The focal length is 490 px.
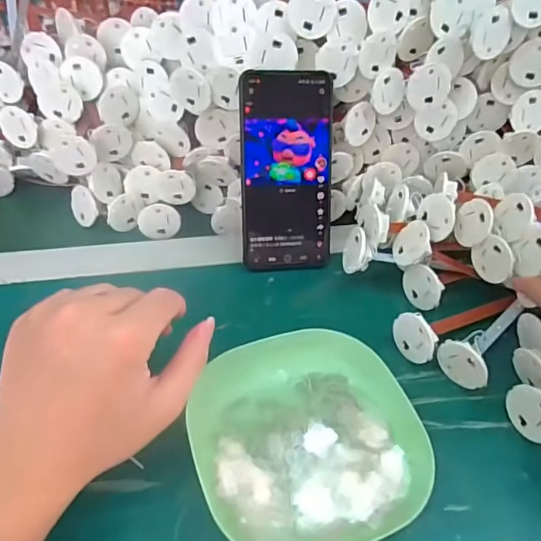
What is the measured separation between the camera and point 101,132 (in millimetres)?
439

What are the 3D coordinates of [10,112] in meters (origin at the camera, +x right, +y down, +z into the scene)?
(-0.233, -0.142, 0.442)

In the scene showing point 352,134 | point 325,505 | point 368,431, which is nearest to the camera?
point 325,505

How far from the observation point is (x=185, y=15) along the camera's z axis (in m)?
0.42

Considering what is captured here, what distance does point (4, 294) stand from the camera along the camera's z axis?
1.317 ft

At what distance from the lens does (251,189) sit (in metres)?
0.42

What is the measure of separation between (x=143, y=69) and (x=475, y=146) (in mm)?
319

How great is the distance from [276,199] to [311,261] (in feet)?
0.21

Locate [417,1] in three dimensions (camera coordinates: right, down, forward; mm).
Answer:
(125, -228, 419)

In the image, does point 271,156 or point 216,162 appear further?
point 216,162

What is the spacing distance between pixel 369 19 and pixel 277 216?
6.99 inches

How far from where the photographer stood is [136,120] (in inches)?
18.68

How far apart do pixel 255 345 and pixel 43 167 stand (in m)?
0.28

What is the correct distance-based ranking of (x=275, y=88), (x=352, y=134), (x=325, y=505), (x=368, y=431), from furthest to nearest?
(x=352, y=134), (x=275, y=88), (x=368, y=431), (x=325, y=505)

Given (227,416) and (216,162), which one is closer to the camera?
(227,416)

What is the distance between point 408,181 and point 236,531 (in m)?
0.34

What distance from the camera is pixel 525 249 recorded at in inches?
14.95

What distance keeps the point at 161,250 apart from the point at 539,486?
14.07 inches

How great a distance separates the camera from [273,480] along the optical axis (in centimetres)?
30.8

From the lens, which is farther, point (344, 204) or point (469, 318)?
point (344, 204)

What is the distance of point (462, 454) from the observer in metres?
0.34

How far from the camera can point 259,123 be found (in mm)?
402

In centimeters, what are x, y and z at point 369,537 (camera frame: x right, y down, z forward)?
(5.8, 15.6, 28.7)
